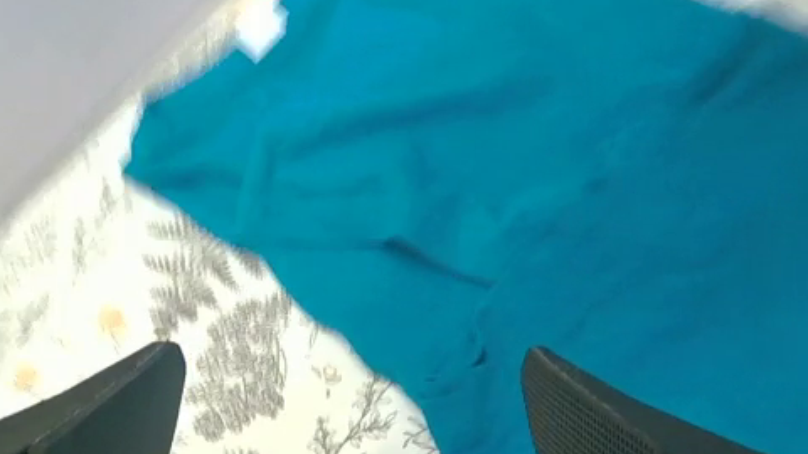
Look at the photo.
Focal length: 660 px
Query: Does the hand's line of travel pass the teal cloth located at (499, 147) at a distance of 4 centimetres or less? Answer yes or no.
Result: no
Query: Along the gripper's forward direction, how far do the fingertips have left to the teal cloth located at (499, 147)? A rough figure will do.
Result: 15 centimetres.
